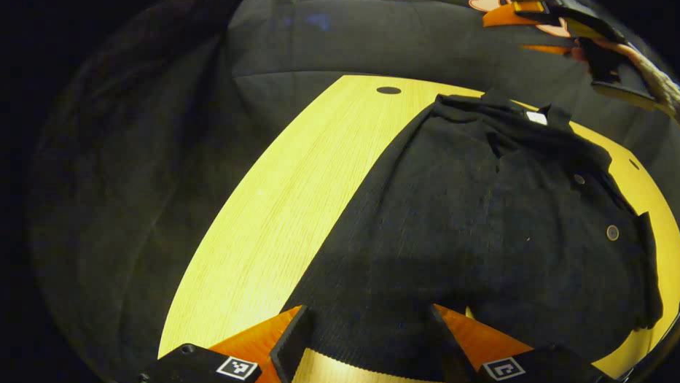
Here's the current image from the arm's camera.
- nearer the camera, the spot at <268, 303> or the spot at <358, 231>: the spot at <268, 303>
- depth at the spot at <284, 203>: 217 mm
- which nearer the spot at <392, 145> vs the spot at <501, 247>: the spot at <501, 247>
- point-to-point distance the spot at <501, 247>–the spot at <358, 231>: 125 mm
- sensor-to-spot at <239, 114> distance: 700 mm
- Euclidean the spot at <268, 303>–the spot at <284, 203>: 106 mm
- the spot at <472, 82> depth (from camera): 535 mm
